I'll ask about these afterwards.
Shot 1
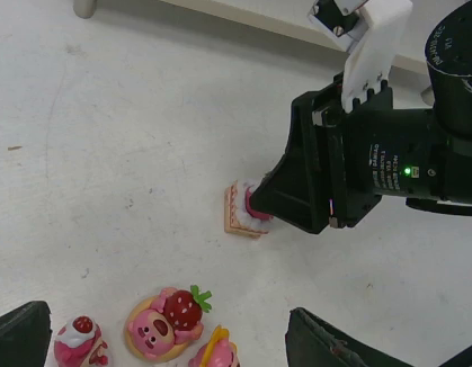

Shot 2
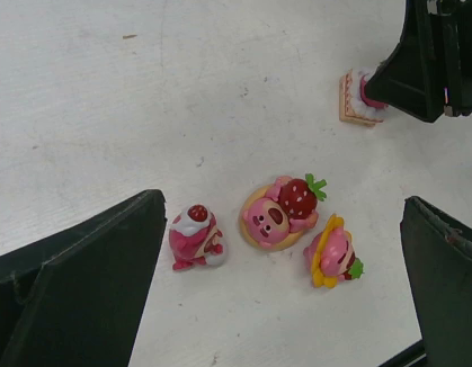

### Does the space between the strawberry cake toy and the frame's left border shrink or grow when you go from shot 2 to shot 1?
shrink

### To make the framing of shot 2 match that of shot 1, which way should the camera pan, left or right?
right

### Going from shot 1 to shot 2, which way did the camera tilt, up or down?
down

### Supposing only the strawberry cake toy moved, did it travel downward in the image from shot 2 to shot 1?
yes

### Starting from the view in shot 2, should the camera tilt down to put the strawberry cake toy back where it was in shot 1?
no

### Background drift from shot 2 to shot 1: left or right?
left

